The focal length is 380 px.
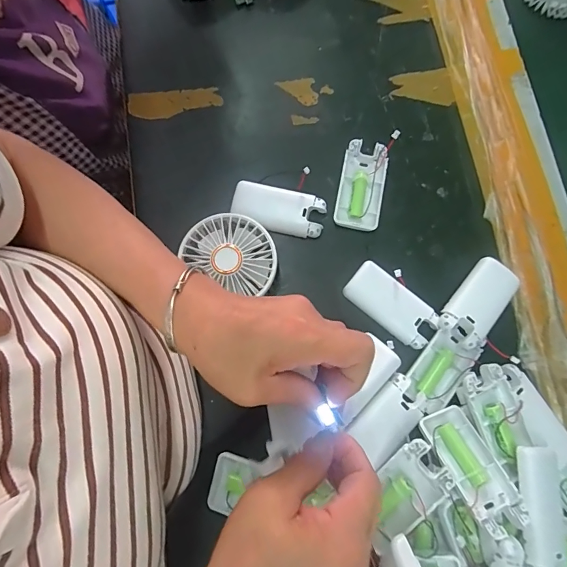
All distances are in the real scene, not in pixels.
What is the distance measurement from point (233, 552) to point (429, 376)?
0.760 ft

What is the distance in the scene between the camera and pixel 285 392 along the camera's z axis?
9.47 inches

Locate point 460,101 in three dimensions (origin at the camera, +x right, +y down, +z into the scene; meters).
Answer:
(0.200, -0.206, 0.411)

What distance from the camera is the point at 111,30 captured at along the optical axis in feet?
1.780

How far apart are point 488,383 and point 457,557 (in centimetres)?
13.5

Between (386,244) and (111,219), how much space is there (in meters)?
0.256

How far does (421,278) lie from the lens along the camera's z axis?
0.381 meters

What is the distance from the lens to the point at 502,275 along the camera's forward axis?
1.232 ft

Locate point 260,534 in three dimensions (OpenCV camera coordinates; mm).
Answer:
(-11, 124, 203)

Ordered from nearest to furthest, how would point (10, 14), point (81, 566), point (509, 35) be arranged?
point (81, 566), point (10, 14), point (509, 35)

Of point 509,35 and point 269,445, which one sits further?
point 509,35

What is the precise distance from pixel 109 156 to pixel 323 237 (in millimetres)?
268

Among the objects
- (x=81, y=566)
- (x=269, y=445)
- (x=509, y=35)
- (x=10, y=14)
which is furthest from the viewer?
(x=509, y=35)

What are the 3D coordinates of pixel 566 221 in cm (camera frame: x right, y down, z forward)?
(28.3, -6.3, 37.0)

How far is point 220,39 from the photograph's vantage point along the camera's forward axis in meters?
0.433

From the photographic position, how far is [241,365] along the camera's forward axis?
22.1cm

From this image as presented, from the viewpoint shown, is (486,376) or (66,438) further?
(486,376)

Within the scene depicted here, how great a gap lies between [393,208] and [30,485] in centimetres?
35.5

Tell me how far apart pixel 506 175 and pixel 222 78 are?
12.95 inches

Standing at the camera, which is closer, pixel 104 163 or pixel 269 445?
pixel 269 445

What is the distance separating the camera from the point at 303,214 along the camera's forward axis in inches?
14.82

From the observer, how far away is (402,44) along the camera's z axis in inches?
16.68

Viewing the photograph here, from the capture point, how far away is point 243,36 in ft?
1.407
